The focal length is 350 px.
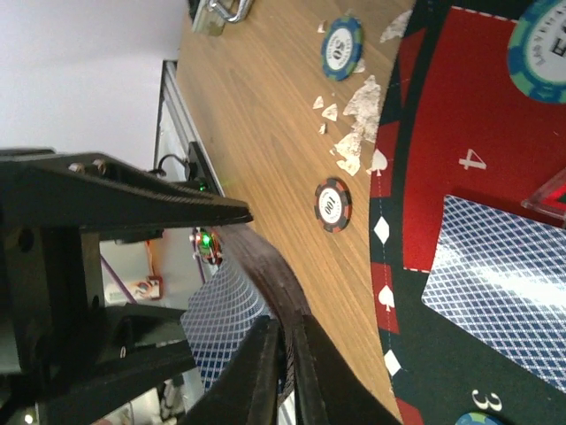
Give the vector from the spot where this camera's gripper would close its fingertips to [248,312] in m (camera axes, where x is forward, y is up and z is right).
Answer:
(0.030, -0.003, -0.014)

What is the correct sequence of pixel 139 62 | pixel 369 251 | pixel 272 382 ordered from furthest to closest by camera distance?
pixel 139 62 > pixel 369 251 > pixel 272 382

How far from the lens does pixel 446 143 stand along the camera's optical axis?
0.171 m

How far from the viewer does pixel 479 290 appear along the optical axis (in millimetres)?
160

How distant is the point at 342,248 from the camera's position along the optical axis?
0.252 meters

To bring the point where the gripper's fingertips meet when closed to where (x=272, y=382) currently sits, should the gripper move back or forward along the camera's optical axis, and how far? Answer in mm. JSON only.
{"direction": "back", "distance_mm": 33}

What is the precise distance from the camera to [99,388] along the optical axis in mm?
123

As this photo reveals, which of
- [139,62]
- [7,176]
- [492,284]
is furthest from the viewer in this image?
[139,62]

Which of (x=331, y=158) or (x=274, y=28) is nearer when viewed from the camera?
(x=331, y=158)

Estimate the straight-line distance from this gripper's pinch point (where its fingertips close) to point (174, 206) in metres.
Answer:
0.060

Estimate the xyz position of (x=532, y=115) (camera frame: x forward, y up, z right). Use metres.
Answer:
(0.137, 0.039, 0.099)

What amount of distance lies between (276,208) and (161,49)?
0.446 m

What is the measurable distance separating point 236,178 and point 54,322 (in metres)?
0.286

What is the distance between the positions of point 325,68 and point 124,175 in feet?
0.531

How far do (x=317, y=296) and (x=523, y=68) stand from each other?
210mm

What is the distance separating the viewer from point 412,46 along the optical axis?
0.181m

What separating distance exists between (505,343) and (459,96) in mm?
114

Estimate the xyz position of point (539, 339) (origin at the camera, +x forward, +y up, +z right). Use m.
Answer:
(0.139, -0.051, 0.104)

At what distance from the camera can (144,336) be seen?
0.169m

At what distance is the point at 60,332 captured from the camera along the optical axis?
0.469 ft

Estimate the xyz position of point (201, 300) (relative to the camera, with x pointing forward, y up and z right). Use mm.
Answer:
(156, -39, -37)

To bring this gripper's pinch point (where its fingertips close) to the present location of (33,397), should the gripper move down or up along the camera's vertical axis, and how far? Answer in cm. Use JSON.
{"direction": "down", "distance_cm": 3.3}

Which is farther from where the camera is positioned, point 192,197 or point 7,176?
point 192,197

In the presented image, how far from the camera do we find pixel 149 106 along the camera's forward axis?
2.252 ft

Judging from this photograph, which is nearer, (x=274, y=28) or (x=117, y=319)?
(x=117, y=319)

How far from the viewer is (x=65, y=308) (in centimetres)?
14.9
